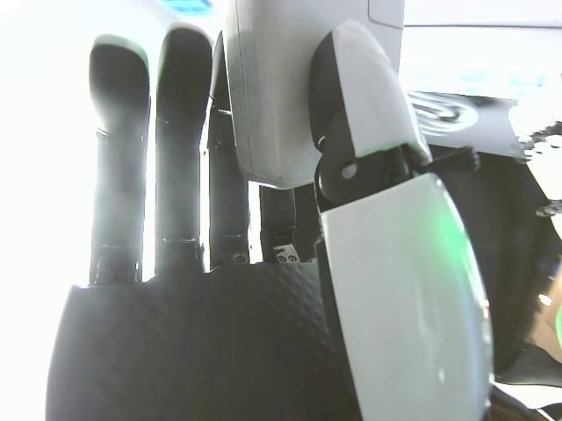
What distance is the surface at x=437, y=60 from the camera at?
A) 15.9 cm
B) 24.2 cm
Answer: B
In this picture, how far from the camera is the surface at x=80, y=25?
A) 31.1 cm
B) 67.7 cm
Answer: A
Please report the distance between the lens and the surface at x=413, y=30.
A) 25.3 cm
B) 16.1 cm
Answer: A
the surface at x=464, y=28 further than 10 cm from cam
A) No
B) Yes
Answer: B
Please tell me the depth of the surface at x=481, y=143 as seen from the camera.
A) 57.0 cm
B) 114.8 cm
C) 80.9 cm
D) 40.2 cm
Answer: A
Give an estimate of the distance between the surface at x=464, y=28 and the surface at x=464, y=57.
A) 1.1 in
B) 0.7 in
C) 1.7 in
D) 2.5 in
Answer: A
